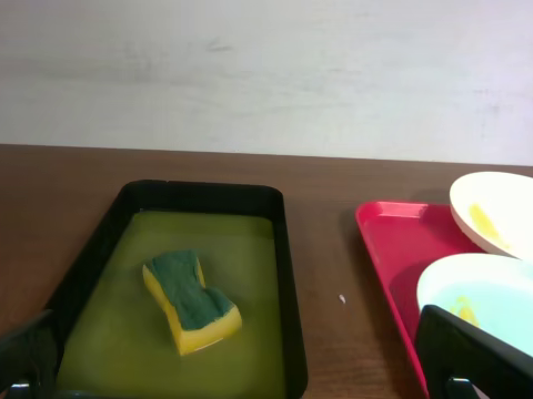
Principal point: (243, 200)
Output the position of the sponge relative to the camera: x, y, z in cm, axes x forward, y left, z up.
(28.3, 3.1, -9.0)

